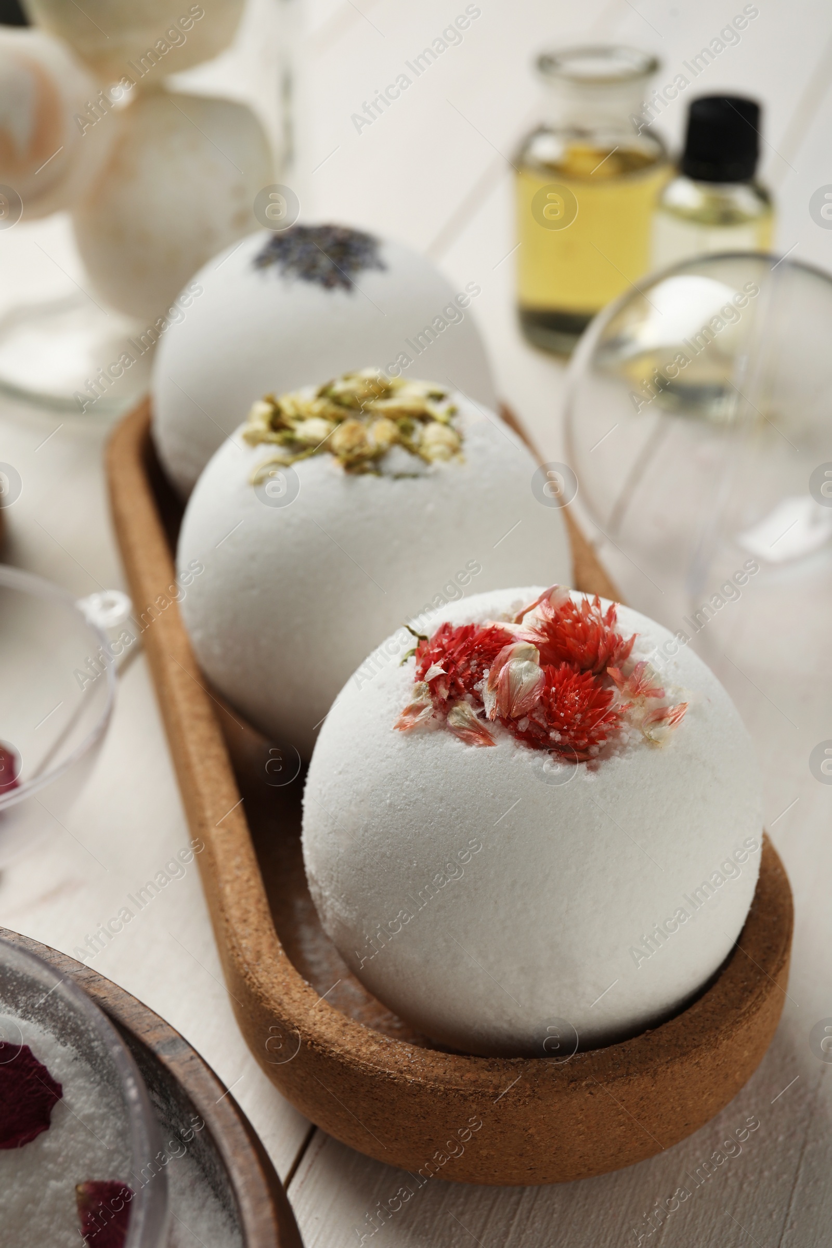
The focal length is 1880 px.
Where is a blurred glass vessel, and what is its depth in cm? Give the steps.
Pixel: (584, 192)
Edge pixels: (559, 352), (609, 48)
Apparent span = √((609 − 559)² + (352 − 48)²) = 308 px
True span ≈ 8.4 cm
Depth = focal length × true span ÷ apparent span = 1880 × 8.4 ÷ 308 = 51.3 cm
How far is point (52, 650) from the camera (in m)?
0.408
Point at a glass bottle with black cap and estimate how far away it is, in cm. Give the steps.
Pixel: (715, 186)
Edge pixels: (698, 255), (737, 96)
Apparent span = √((737 − 698)² + (255 − 96)²) = 164 px
True span ≈ 4.2 cm
Depth = focal length × true span ÷ apparent span = 1880 × 4.2 ÷ 164 = 48.1 cm
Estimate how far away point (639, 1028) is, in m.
0.296
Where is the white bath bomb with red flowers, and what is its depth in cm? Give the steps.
Pixel: (535, 828)
Edge pixels: (393, 1008), (677, 644)
Apparent span = √((677 − 393)² + (1008 − 644)²) = 462 px
True span ≈ 7.1 cm
Depth = focal length × true span ÷ apparent span = 1880 × 7.1 ÷ 462 = 28.9 cm
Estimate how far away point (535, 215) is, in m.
0.513
